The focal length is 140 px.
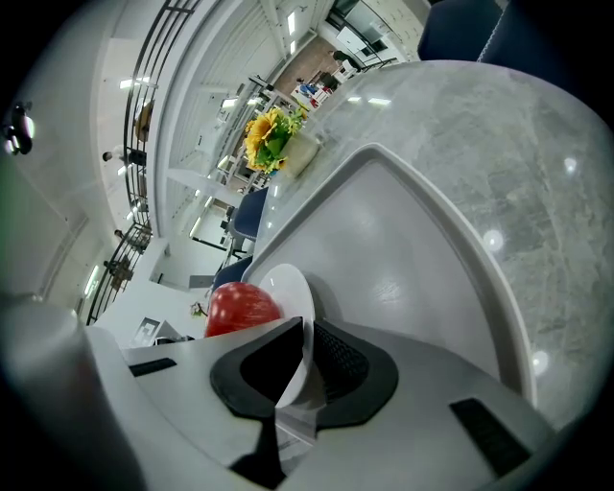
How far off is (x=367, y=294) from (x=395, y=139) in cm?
18.9

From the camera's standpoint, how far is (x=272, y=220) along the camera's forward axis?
0.419m

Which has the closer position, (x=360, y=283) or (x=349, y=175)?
(x=360, y=283)

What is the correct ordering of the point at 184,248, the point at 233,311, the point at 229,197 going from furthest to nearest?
the point at 184,248 > the point at 229,197 > the point at 233,311

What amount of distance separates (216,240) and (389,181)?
296.76 inches

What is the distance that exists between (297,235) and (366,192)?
118mm

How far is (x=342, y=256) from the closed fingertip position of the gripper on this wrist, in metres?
0.069

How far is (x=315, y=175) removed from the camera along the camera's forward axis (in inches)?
11.46

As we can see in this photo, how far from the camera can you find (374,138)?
17.3 centimetres

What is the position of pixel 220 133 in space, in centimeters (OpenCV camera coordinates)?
(-136.9, -181.4, 171.6)

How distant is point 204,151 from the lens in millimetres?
1790

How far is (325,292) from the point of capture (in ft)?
0.455

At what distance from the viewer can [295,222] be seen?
0.224m

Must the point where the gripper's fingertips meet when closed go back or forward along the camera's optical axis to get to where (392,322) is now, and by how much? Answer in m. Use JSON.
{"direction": "back", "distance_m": 0.025}

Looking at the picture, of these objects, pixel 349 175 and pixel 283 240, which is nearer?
pixel 349 175

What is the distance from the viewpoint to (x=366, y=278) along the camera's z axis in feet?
0.361

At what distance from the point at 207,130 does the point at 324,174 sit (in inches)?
104.87

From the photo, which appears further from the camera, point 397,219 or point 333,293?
point 333,293

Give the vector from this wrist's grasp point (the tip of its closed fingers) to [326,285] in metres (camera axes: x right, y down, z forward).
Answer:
(0.026, -0.017, 0.034)

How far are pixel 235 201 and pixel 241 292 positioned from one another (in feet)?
9.945

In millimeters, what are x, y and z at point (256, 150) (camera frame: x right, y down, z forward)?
(-117, -228, 286)

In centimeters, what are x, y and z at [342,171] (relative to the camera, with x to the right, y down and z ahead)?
(4.3, -9.4, 15.9)

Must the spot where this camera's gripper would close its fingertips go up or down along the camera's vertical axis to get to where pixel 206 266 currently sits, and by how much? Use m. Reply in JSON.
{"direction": "down", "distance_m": 0.614}

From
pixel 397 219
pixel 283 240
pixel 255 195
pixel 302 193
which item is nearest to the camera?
pixel 397 219

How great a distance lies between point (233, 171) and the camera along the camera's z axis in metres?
2.248

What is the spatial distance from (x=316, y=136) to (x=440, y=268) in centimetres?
49.9

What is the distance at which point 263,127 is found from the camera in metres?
0.274
